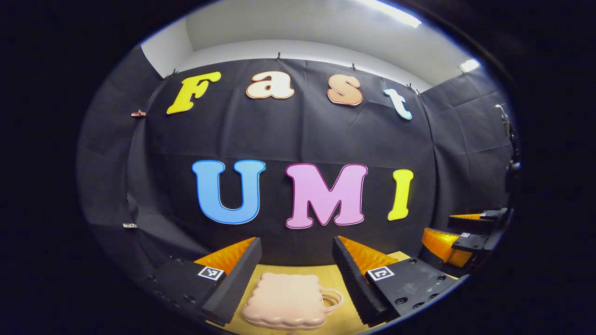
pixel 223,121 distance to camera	60.3 cm
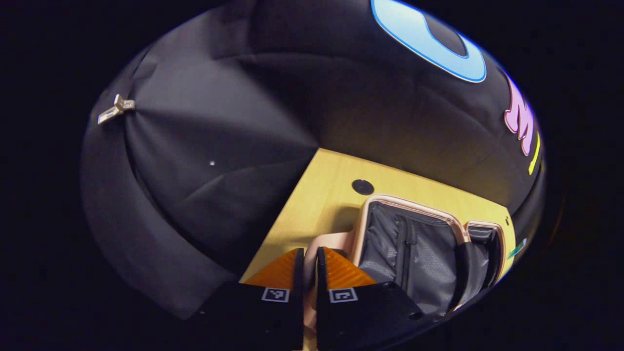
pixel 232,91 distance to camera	23.8 cm
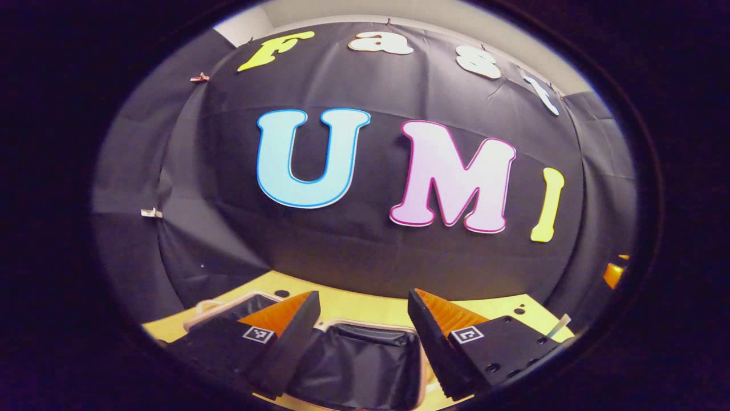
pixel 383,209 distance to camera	46.0 cm
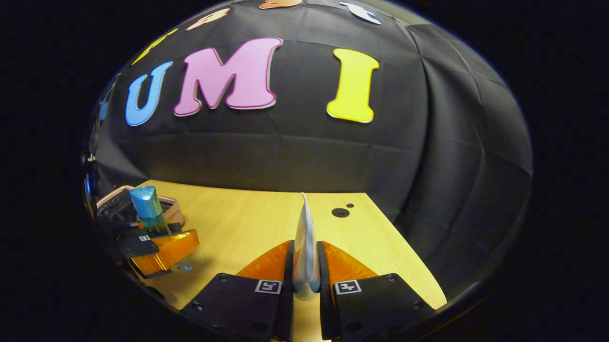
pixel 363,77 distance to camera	36.6 cm
